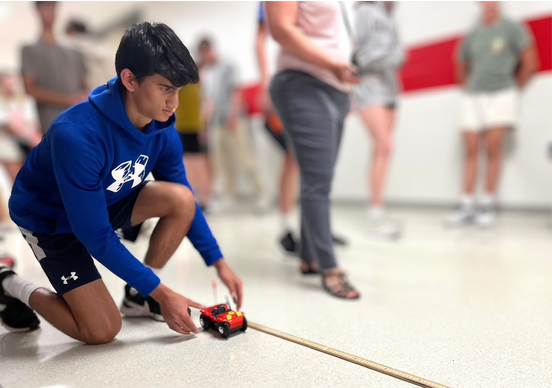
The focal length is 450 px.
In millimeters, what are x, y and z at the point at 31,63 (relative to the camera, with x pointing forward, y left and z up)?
(2600, 1416, 756)

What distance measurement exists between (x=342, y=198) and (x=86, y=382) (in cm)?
341

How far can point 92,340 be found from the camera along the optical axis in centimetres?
120

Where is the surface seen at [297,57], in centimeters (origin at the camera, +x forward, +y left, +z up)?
(166, -8, 50)

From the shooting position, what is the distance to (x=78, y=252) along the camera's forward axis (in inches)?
48.5

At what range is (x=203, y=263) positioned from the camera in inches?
85.9

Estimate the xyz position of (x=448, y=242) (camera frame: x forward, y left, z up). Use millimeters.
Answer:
(2473, -950, -269)

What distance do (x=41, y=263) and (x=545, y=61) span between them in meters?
3.02

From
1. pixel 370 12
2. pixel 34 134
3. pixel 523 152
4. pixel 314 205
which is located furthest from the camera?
pixel 34 134

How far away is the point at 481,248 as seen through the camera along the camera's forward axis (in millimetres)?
2295

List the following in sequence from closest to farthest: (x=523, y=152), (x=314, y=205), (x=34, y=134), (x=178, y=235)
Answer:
(x=178, y=235)
(x=314, y=205)
(x=523, y=152)
(x=34, y=134)

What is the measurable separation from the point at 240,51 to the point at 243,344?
13.6 feet

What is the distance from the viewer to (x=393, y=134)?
3.70 meters

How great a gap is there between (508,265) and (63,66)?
8.59ft

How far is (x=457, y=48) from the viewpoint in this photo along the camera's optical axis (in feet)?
10.6

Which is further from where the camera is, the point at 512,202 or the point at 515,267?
the point at 512,202

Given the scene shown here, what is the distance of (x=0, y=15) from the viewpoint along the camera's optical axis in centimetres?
671

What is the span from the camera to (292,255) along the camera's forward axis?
92.9 inches

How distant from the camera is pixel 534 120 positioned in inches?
115

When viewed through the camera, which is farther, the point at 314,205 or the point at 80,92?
the point at 80,92

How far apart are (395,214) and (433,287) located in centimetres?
183

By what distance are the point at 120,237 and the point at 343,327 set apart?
77 centimetres

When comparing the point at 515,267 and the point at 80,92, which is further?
the point at 80,92
